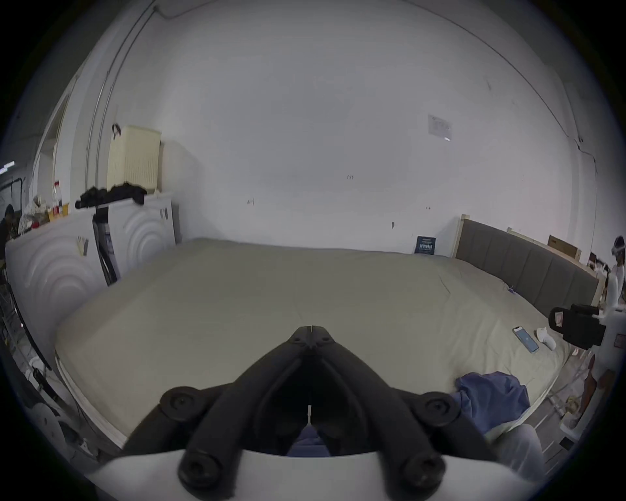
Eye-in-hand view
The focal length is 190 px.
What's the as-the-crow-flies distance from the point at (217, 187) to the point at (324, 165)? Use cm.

Best guess: 74 centimeters.

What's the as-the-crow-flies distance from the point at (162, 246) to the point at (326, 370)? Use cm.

Best guess: 135 centimeters.

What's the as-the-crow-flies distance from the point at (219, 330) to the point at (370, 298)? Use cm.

Best guess: 50 centimeters.

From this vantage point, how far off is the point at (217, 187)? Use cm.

Maybe 112 centimeters.

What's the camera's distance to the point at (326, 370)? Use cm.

It's about 7 centimeters away.

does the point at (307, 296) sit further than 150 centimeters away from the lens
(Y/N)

N

